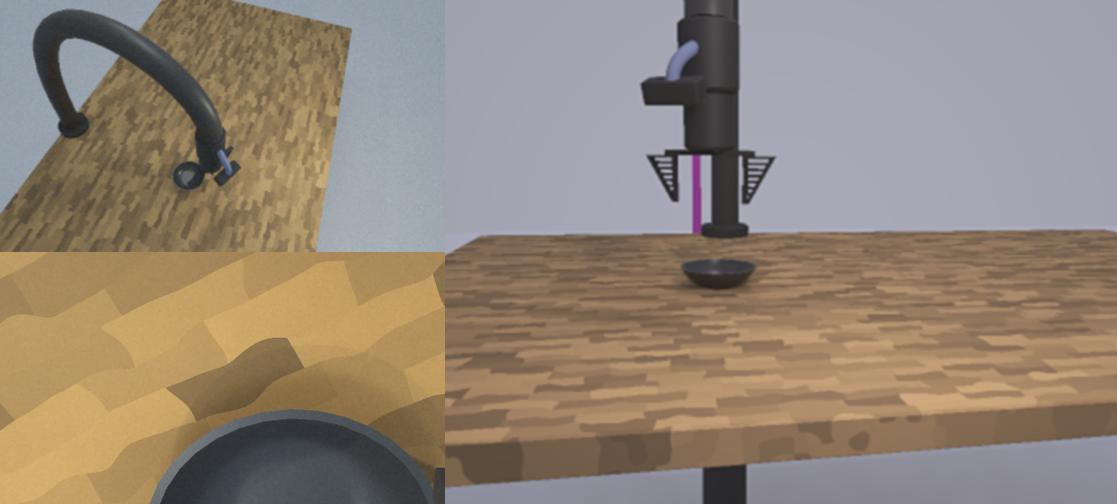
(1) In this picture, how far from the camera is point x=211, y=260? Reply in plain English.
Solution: I'd say 0.216 metres.
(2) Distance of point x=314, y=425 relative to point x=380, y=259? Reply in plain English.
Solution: Roughly 0.055 metres.
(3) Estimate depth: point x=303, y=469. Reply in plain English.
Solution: Approximately 0.235 metres.
